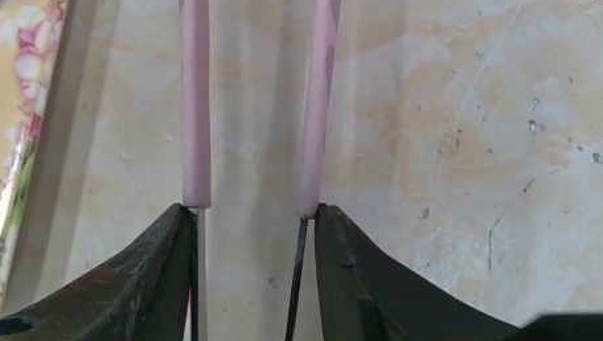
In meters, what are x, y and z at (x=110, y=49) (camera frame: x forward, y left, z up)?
(0.180, 0.062, 0.039)

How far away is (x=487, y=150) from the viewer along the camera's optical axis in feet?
0.580

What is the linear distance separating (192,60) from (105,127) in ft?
0.117

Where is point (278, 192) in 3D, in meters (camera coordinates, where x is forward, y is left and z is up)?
(0.177, 0.007, -0.007)

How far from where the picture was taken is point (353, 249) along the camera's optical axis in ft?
0.361

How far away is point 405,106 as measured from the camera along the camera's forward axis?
0.178 m

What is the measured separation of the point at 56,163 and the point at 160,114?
0.121 ft

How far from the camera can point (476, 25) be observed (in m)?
0.179

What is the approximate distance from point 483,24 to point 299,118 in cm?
6.5

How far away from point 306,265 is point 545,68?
0.095m

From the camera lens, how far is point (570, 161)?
0.176m

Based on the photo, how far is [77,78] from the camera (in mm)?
179

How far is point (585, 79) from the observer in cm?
17.8

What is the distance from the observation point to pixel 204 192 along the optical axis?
171 millimetres

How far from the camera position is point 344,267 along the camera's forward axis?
10.1cm

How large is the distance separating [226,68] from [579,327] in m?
0.155

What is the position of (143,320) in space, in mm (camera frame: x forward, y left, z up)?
(82, 23, -21)

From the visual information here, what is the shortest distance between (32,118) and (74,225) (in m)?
0.036
